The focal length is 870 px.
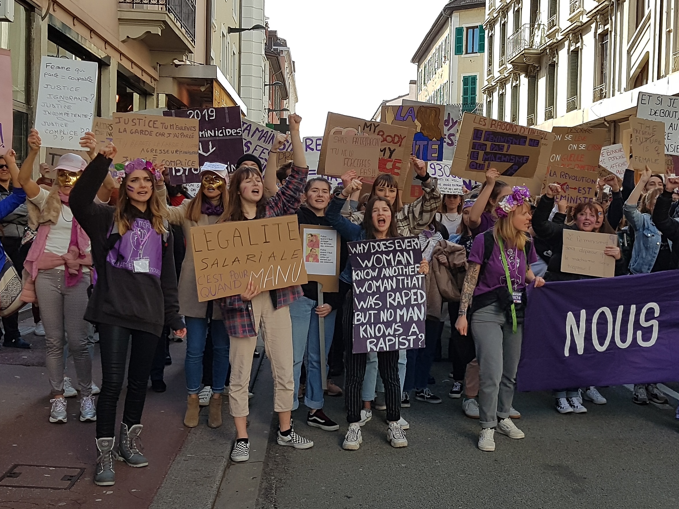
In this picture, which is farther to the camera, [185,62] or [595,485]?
[185,62]

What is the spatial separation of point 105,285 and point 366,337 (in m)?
1.84

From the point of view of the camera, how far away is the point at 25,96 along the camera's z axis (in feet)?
40.0

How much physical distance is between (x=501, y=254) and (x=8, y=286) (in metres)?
3.38

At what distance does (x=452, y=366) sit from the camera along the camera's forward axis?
26.1 ft

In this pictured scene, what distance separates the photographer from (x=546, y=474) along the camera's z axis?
5.18 meters

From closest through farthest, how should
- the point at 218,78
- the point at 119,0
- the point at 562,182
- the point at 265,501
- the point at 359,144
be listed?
the point at 265,501, the point at 359,144, the point at 562,182, the point at 119,0, the point at 218,78

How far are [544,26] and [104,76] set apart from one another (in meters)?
23.9

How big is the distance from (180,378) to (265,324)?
2.47 m

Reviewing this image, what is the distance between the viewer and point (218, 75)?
2293 cm

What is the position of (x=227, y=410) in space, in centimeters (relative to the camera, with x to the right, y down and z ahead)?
(-84, 118, 666)

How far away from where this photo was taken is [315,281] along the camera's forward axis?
243 inches

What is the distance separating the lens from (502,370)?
5955mm

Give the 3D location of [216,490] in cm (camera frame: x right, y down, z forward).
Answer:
(-67, 130, 483)

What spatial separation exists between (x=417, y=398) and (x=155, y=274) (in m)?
3.10

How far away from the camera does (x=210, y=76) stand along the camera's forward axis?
875 inches

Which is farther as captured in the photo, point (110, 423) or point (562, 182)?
point (562, 182)

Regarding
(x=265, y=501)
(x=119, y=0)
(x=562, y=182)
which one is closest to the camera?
(x=265, y=501)

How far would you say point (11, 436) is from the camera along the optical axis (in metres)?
5.65

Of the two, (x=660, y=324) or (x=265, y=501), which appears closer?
(x=265, y=501)

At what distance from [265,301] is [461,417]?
2.04m

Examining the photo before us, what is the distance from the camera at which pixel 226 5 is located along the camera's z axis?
33891 mm

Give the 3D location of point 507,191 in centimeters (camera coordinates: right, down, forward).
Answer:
(143, -54, 734)
